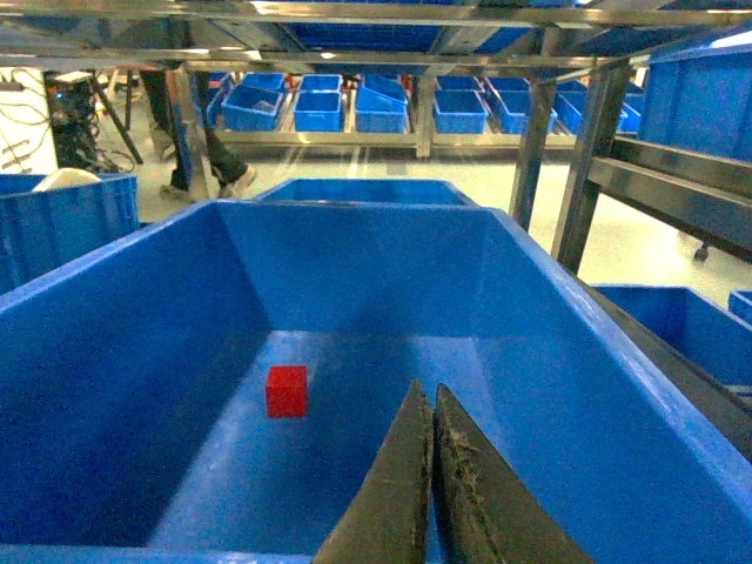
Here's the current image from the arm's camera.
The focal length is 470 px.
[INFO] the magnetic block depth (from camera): 17 inches
